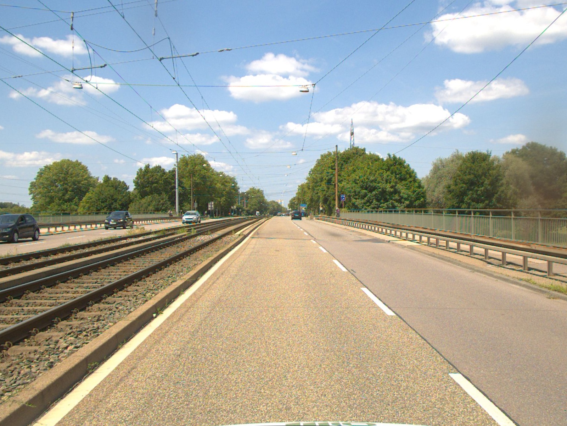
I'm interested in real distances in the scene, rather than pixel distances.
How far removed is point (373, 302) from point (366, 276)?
381cm

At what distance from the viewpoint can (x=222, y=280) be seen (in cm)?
1243

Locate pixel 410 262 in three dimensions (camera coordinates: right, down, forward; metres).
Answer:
(3.80, 1.43, 17.11)

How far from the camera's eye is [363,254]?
19.7m

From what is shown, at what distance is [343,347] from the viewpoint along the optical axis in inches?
254

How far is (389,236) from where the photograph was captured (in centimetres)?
3079

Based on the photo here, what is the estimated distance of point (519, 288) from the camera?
12.0m

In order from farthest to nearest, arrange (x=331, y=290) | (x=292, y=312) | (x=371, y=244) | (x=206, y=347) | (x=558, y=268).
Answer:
(x=371, y=244) > (x=558, y=268) > (x=331, y=290) > (x=292, y=312) > (x=206, y=347)

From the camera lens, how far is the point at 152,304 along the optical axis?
8.44 metres

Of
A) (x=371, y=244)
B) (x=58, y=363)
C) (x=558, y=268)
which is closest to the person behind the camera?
(x=58, y=363)

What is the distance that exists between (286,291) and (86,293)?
362cm

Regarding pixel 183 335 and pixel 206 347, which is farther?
pixel 183 335

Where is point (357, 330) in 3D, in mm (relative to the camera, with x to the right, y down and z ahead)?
(959, 1453, 7441)

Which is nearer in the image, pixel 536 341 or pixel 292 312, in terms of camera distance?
pixel 536 341

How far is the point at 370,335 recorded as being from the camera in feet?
23.1

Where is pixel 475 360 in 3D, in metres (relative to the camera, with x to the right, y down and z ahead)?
(2.03, 1.48, 5.99)

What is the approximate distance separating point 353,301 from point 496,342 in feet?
10.3

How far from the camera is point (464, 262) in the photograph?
16645 millimetres

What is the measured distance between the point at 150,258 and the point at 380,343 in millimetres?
11891

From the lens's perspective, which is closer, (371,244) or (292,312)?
(292,312)

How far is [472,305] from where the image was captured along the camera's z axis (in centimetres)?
954

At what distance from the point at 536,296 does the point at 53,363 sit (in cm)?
897

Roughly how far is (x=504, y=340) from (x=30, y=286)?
25.7 ft
